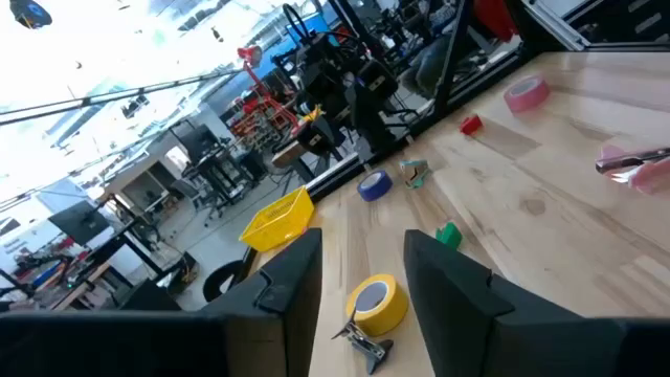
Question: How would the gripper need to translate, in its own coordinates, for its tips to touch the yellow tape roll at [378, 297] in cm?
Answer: The fingertips need to go 3.1 centimeters right, 16.7 centimeters down and 19.5 centimeters forward.

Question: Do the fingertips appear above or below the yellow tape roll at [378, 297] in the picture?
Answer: The fingertips appear above the yellow tape roll at [378, 297] in the picture.

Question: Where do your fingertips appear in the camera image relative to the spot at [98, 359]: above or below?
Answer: In the camera image, the fingertips are above the spot at [98, 359].

